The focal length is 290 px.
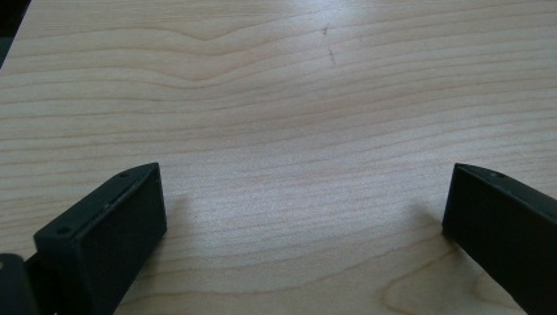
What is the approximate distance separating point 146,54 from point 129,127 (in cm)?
4.0

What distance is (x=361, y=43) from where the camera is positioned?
0.13 meters

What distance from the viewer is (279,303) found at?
0.09 meters

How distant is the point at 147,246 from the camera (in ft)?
0.25

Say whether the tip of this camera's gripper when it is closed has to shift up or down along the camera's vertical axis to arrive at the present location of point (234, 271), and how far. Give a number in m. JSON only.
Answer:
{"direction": "down", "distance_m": 0.029}

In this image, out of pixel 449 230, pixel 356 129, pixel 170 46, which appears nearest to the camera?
pixel 449 230

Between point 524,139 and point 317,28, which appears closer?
point 524,139

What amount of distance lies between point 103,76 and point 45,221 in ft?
0.21

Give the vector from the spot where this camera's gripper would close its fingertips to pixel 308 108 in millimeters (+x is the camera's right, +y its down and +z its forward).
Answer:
(3, -28, 4)

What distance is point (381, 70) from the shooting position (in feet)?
0.41

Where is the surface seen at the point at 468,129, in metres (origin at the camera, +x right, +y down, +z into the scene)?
(0.075, -0.011, 0.113)

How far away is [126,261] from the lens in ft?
0.22

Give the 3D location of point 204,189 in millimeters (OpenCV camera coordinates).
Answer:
(-27, 11, 102)

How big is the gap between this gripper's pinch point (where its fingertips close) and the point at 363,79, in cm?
5.1

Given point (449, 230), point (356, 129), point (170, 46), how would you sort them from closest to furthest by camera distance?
point (449, 230), point (356, 129), point (170, 46)

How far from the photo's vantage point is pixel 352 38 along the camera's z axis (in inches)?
5.31

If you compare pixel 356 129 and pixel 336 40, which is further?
pixel 336 40

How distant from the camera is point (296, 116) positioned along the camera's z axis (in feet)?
0.38

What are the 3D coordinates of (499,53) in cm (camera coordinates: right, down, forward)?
(10.2, -4.8, 13.1)

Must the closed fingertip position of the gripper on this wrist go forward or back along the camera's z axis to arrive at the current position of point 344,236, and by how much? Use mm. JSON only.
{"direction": "back", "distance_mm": 19}

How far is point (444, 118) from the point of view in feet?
0.38

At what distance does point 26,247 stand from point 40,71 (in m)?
0.08

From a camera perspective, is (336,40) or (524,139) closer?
(524,139)

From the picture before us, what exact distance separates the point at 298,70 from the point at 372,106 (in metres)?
0.04

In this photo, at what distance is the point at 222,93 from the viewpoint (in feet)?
0.40

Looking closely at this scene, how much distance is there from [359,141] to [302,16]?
0.243 feet

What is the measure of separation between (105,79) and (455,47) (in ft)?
0.52
